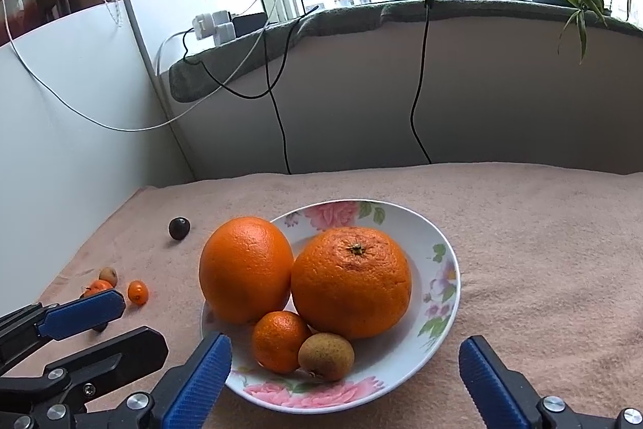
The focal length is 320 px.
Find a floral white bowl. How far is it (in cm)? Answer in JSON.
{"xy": [413, 235], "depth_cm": 22.9}
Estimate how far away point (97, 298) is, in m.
0.143
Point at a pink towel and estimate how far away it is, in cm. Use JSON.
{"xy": [572, 287], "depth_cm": 18.8}
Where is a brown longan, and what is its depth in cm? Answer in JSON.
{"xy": [326, 355], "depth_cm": 16.0}
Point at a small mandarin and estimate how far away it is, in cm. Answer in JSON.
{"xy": [281, 341], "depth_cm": 17.0}
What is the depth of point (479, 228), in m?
0.255
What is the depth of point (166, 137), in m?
0.560
